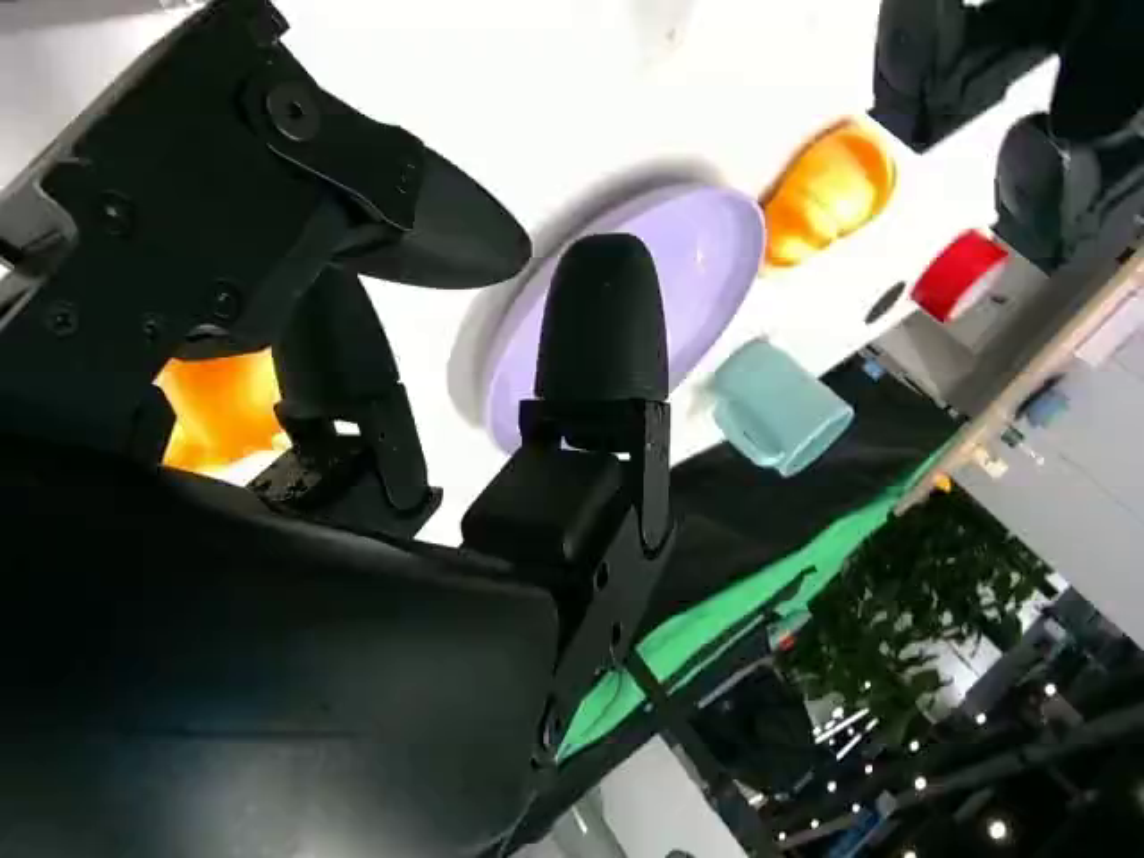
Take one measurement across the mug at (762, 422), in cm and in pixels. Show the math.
Physical span ≈ 8.9 cm
Edges: (739, 451), (804, 371)
Span in pixels = √((804 − 739)² + (451 − 371)²) = 103 px
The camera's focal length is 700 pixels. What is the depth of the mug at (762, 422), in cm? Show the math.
Depth = focal length × physical span ÷ span in pixels = 700 × 8.9 ÷ 103 = 60.5 cm
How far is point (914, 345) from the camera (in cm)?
258.4
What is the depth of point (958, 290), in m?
0.744
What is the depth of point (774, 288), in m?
0.542
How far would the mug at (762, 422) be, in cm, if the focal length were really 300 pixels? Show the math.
Depth = focal length × physical span ÷ span in pixels = 300 × 8.9 ÷ 103 = 25.9 cm
